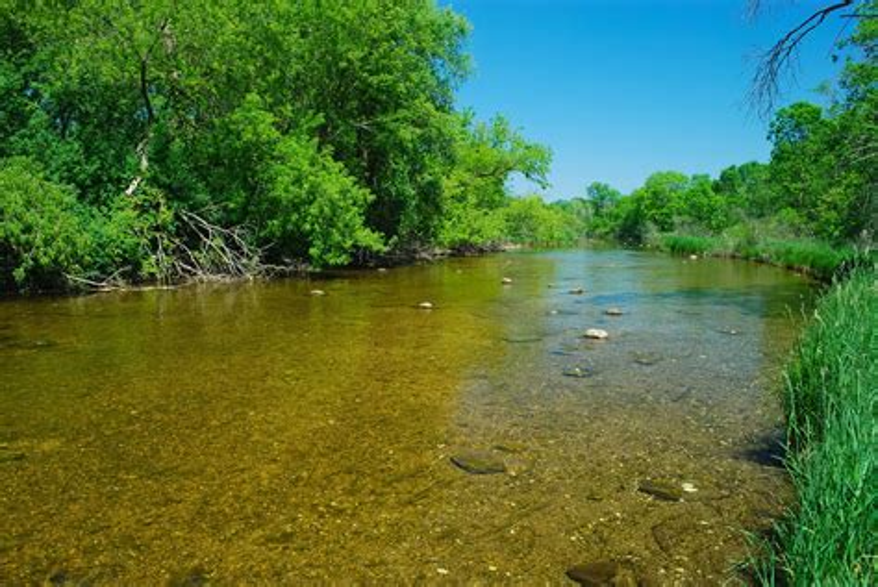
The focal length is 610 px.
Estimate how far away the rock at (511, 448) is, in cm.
606.2
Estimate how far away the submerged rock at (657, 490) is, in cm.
508.2
